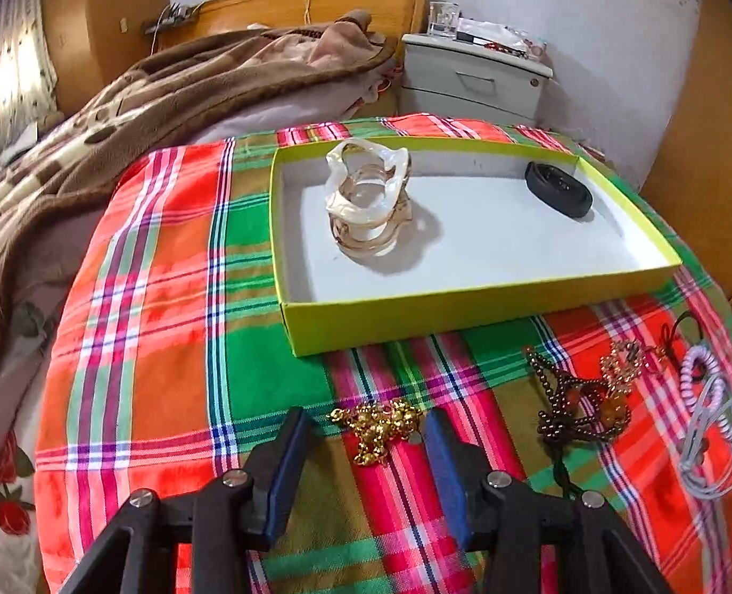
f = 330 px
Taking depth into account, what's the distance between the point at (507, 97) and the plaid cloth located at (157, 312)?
about 0.919 m
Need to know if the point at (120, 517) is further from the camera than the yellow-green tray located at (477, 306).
no
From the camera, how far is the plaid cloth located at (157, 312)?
about 0.150 m
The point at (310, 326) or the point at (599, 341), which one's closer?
the point at (310, 326)
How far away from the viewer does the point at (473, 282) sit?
about 0.169 m
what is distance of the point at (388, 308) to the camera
about 0.122 m
